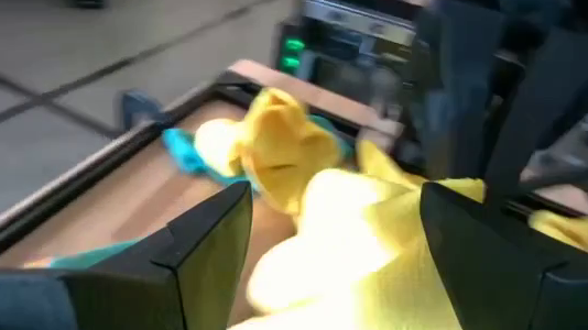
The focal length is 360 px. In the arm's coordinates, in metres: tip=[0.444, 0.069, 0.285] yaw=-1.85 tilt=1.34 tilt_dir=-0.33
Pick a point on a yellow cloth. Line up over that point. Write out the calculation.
Yellow cloth: pixel (273, 145)
Going straight down, the gripper lands: below the picture
Gap right in the picture ~ -0.016 m
Gap up in the picture ~ 0.330 m
Picture right, in the arm's axes = (cos(yaw), sin(yaw)) = (cos(-1.85), sin(-1.85)) = (-0.276, -0.961)
Picture up, in the arm's axes = (-sin(yaw), cos(yaw)) = (0.961, -0.276)
Move = gap right * picture right + gap up * picture up = -0.016 * (-0.276, -0.961) + 0.330 * (0.961, -0.276) = (0.322, -0.076) m
Target = tip + move = (0.444, 0.069) + (0.322, -0.076) = (0.766, -0.007) m
Distance to move = sqrt(0.322**2 + (-0.076)**2) = 0.331 m
Lined up before the move (within 0.02 m)? 0.331 >= 0.02, so no
